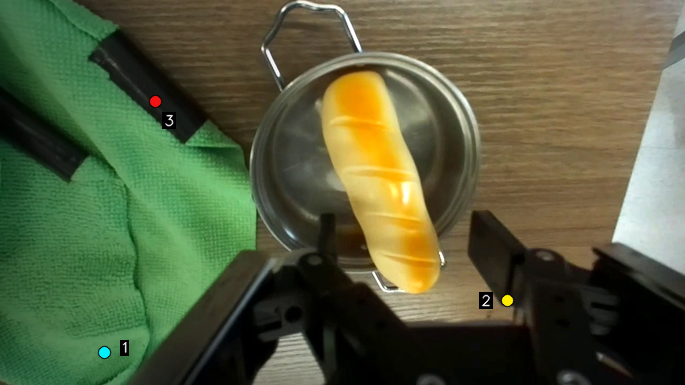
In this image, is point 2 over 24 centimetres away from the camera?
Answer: no
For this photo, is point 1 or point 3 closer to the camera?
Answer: point 3
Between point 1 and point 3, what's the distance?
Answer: 14.9 centimetres
